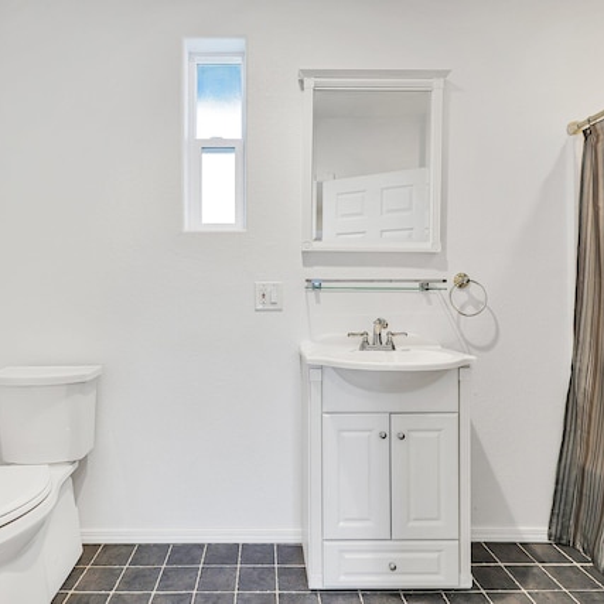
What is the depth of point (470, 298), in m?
1.812
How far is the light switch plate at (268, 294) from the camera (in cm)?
179.9
